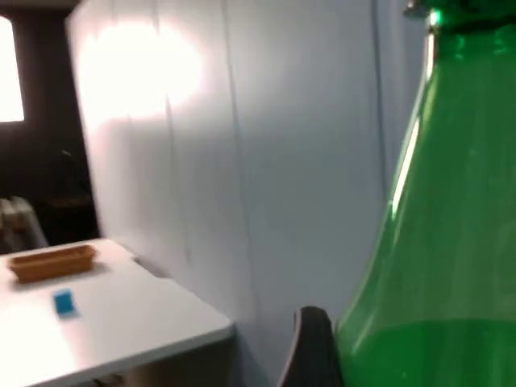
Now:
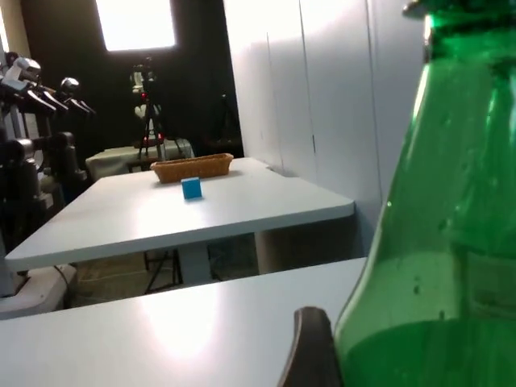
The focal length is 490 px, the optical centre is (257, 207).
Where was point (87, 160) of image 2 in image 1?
out of view
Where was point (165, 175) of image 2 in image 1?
[24, 275]
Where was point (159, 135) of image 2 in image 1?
out of view
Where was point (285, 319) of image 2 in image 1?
out of view
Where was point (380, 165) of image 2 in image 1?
[258, 303]
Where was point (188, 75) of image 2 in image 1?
[28, 135]
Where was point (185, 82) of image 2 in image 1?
[25, 142]
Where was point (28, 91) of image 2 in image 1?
out of view
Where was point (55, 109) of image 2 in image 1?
out of view
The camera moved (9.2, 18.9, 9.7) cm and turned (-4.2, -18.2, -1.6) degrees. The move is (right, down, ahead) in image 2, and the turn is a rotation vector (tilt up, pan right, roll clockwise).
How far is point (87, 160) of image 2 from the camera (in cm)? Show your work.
Same point in image 1: out of view, so can't triangulate
Estimated depth ≈ 369.5 cm
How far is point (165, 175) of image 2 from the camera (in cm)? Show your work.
Same point in image 1: (24, 275)
Lens distortion: small
With the camera's turn undone = (24, 275) rotated by (4.2, 18.2, 1.6) degrees = (195, 230)
Shift in y = 230 − 175 = 55 px
Pixels from centre = 230 − 207 = 23 px
Depth = (focal length × move down − pixels from centre × move ahead) / shift = (490 × 18.9 − 23 × 9.7) / 55 = (9261 − 223.1) / 55 = 9037.9 / 55 = 164.3 cm
